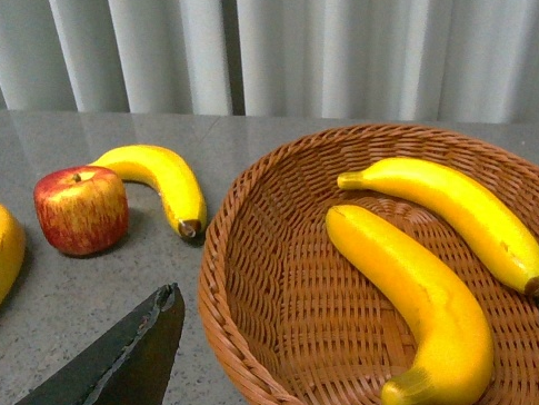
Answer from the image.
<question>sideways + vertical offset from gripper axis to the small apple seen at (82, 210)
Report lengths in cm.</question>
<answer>18.4 left, 11.0 down</answer>
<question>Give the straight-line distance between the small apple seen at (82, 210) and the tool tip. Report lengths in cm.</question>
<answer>29.9</answer>
